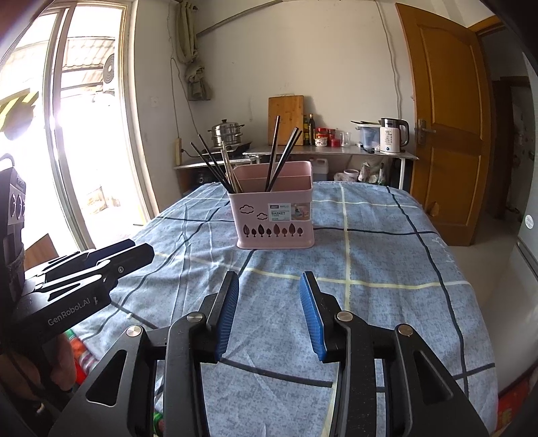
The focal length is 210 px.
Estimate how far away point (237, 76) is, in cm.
152.4
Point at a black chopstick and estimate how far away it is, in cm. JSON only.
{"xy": [223, 181], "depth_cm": 35.1}
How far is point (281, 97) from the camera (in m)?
1.502
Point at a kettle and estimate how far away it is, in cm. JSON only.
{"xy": [391, 143], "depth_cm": 105.4}
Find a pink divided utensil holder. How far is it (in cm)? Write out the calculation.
Position in the image: (275, 219)
Endpoints: (231, 207), (311, 204)
Size in the image = √((311 - 231)² + (207 - 204)²) = 80 px
True size ≈ 13.7 cm
Distance = focal length × true size / size in the image = 210 × 13.7 / 80 = 36.0 cm
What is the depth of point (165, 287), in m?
0.303
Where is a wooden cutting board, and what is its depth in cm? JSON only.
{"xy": [288, 107], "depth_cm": 151.2}
